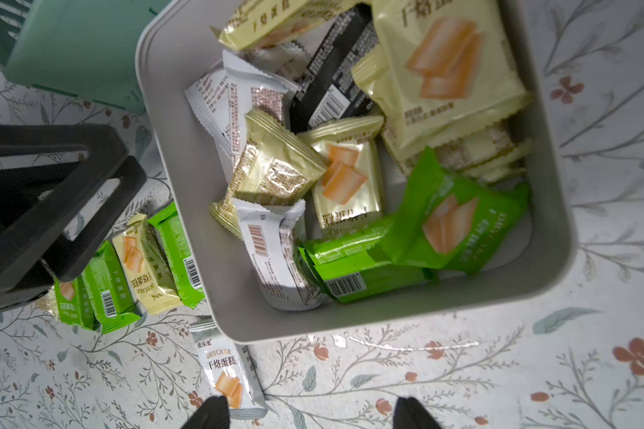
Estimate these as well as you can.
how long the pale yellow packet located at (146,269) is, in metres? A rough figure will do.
I'd say 0.08 metres.
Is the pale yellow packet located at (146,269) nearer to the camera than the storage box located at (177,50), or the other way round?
The storage box is in front.
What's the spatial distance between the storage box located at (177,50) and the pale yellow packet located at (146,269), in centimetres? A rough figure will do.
Around 17 centimetres.
